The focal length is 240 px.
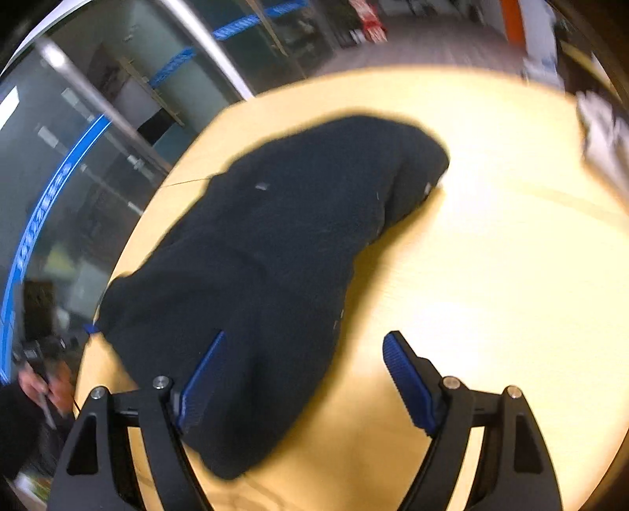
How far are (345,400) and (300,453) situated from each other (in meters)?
0.06

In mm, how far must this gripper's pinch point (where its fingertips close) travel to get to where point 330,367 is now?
70

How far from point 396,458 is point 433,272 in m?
0.15

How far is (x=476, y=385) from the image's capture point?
125 millimetres

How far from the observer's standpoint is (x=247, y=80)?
5.920 ft

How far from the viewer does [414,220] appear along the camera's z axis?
0.670 feet

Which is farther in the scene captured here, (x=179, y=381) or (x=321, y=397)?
(x=321, y=397)

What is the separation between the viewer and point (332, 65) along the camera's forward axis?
8.150ft

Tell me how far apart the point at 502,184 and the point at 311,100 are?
404 mm

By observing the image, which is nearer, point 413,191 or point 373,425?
point 373,425

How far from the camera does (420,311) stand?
0.17 m

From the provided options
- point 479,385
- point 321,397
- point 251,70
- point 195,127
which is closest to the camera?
point 479,385

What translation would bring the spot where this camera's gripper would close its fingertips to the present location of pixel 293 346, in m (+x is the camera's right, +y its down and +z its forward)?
(-0.010, 0.021, 0.037)

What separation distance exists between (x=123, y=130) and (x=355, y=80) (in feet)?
5.21

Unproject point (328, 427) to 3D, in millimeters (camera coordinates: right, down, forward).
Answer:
(18, 126, 158)

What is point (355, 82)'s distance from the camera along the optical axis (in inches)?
15.12

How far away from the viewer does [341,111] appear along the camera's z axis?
341 millimetres

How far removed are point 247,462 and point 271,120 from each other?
21.72 inches

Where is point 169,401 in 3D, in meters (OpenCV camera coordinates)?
(-0.048, 0.047, 0.065)

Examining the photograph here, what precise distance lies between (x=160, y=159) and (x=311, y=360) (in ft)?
5.89

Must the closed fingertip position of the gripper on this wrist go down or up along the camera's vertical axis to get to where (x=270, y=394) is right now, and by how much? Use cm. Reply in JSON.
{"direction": "down", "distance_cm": 5.7}

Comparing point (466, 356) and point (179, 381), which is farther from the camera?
point (466, 356)

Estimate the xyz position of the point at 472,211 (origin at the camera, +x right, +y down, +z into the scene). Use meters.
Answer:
(0.155, -0.052, 0.180)

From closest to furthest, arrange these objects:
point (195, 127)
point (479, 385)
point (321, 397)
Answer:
point (479, 385), point (321, 397), point (195, 127)

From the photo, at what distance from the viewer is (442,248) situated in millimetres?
181

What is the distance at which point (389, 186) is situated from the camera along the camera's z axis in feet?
0.61

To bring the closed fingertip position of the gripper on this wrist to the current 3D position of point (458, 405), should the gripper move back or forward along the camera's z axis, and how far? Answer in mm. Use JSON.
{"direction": "back", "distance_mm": 72}
